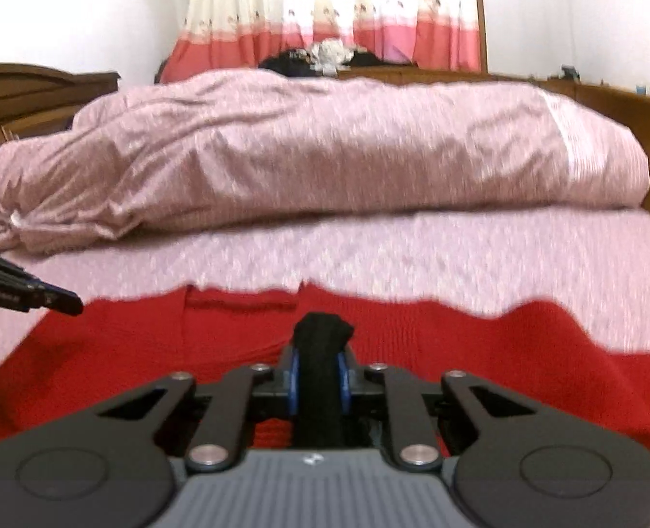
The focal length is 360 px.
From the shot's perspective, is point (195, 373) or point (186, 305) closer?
point (195, 373)

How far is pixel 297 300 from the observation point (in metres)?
0.367

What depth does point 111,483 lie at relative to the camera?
0.138ft

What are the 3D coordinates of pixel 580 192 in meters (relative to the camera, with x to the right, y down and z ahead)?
(0.471, -0.131, 0.530)

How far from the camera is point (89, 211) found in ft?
1.833

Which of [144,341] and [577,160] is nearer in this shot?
[144,341]

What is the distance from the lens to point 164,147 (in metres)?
0.549

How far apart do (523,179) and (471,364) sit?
0.415m

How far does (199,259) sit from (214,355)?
0.721 ft

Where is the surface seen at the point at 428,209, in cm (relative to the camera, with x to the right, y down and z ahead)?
(16.9, -8.8, 56.7)

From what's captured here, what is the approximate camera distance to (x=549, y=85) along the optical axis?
5.580ft

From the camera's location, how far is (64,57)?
4.340 feet

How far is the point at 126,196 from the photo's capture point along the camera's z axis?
1.803 feet

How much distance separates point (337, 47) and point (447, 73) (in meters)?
0.764

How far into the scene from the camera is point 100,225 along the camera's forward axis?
1.806 feet

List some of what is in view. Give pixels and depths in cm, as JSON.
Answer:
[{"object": "bunched pink floral duvet", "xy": [309, 158], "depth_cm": 51.9}, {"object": "cardigan", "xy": [502, 362], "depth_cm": 23.9}]

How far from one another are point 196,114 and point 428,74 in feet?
6.370

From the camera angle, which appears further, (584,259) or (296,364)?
(584,259)
